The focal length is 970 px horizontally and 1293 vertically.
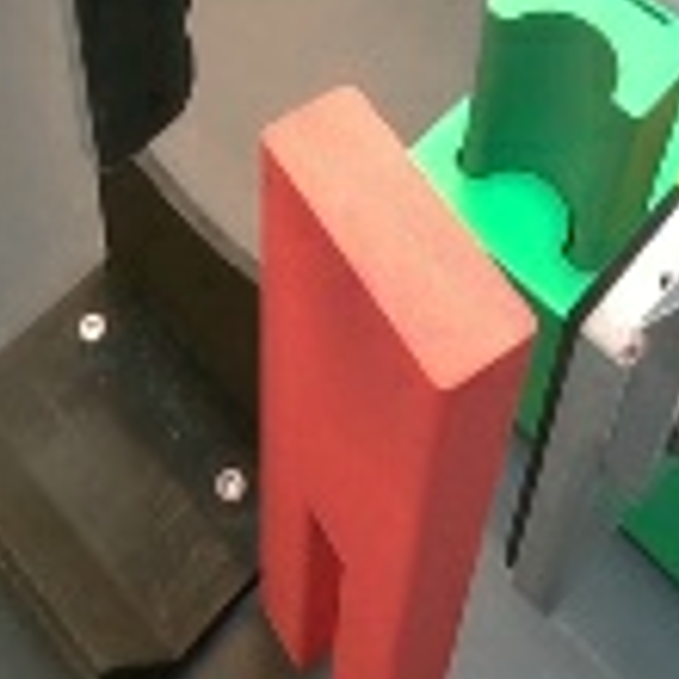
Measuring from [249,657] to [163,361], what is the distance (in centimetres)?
9.5

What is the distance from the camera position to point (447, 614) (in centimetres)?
23.7

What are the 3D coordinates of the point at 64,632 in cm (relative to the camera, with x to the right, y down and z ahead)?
(-7.9, 6.3, 26.9)

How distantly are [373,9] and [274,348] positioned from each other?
275 millimetres

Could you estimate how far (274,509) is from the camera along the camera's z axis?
27.5 cm

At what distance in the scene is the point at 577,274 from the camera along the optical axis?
0.332 metres

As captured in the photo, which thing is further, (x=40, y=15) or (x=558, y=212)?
(x=40, y=15)

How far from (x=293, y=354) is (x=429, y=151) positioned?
149 mm

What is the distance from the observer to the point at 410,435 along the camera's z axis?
18.9 centimetres

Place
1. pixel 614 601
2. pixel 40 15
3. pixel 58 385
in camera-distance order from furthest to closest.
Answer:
pixel 40 15, pixel 58 385, pixel 614 601

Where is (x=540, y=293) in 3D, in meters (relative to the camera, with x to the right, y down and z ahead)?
(0.066, -0.011, 0.327)

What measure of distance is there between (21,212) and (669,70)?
25.2 cm

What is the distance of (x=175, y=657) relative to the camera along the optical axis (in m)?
0.298

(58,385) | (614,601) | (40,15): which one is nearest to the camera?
(614,601)

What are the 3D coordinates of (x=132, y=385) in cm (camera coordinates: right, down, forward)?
(-7.6, 1.3, 35.2)

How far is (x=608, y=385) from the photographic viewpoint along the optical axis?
0.115m

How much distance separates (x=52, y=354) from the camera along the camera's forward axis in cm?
35.7

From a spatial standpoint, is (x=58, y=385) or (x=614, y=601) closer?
(x=614, y=601)

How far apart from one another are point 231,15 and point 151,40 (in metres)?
0.317

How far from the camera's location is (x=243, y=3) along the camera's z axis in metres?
0.480

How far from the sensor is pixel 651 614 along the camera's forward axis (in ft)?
1.072

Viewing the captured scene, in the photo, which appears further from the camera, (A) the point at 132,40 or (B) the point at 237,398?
(B) the point at 237,398

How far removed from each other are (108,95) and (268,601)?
0.565ft
